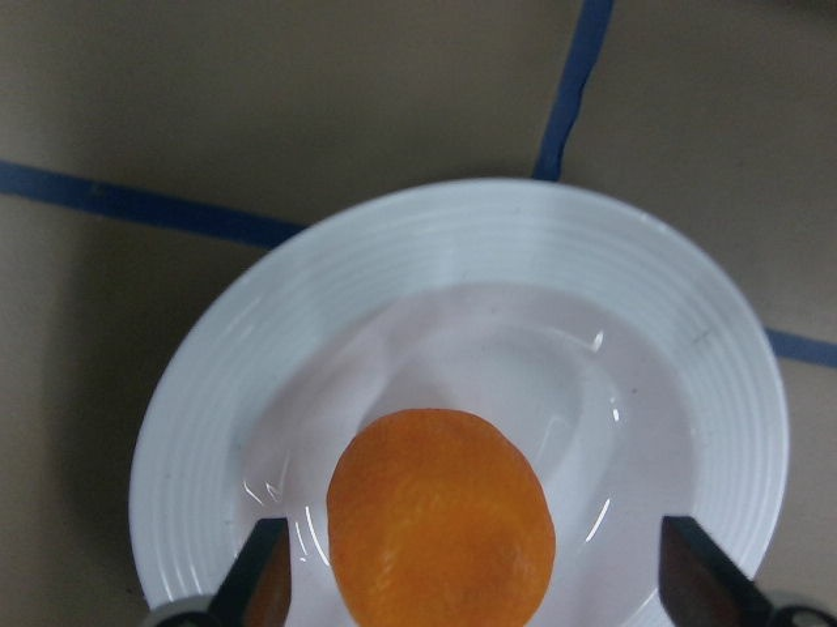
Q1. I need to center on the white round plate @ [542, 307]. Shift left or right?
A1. right

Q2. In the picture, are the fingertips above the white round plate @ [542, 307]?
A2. no

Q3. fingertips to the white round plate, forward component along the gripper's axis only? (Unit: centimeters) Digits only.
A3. 4.3

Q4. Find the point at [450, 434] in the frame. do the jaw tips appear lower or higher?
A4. lower

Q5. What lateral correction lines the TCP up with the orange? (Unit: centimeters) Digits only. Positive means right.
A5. -0.7

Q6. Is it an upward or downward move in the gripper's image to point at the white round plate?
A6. up

